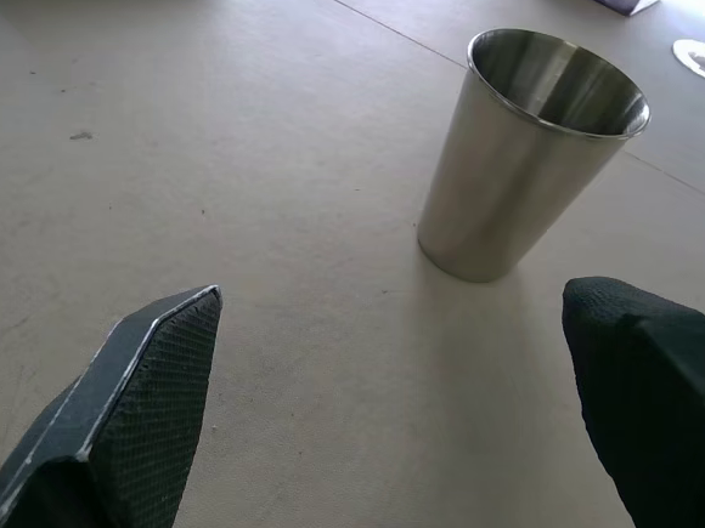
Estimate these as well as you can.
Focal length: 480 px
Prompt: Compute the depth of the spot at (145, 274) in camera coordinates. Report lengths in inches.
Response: 6.5 in.

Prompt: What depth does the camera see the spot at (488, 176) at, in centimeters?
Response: 16.3 cm.

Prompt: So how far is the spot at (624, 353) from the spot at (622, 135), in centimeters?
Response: 10.1 cm.

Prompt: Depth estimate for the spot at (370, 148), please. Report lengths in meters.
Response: 0.237 m.

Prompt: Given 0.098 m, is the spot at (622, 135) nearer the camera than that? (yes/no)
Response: No.

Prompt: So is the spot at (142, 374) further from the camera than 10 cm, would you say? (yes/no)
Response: No.

